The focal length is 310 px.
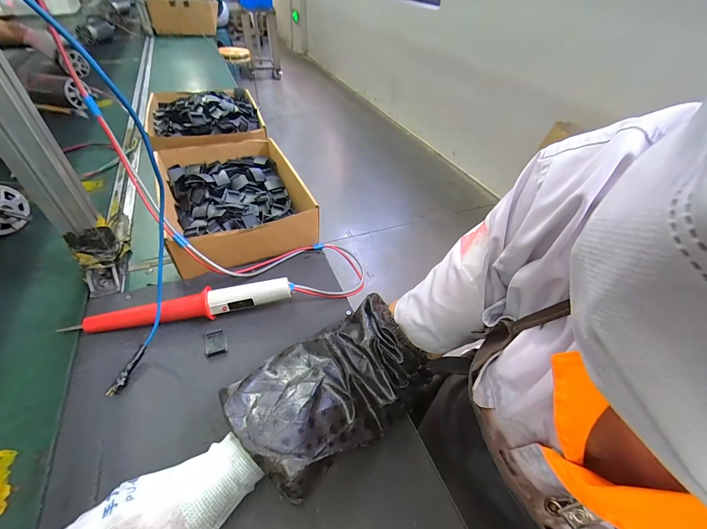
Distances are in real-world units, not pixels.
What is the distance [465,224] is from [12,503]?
1.966m

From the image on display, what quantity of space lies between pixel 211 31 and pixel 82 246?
1.966 metres

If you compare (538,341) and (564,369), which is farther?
(538,341)

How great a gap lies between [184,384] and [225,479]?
0.476 ft

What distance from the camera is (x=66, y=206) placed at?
1.264 feet

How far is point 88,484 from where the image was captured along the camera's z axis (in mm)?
284

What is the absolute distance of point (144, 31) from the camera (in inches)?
68.35

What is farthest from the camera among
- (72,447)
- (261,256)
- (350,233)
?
(350,233)

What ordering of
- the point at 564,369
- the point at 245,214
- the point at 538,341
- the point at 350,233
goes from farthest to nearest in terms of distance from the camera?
the point at 350,233
the point at 245,214
the point at 538,341
the point at 564,369

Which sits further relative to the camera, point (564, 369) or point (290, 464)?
point (290, 464)

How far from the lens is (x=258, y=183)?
0.623 m

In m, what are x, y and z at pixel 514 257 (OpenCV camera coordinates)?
(0.113, -0.005, 0.219)

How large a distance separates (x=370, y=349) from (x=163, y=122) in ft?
2.406

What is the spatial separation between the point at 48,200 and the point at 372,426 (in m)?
0.459

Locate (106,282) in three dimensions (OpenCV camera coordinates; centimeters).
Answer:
(-35.4, 2.6, 44.6)

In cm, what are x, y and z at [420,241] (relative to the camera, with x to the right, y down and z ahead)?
(38.6, -13.4, 179.4)

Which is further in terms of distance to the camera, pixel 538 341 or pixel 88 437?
pixel 88 437

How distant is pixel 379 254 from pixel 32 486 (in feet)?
4.846

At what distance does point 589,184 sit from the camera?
0.595ft

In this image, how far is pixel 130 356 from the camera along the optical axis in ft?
1.237

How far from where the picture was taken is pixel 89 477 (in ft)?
0.947

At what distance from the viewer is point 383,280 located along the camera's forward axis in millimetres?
1548

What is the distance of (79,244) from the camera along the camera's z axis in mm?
417
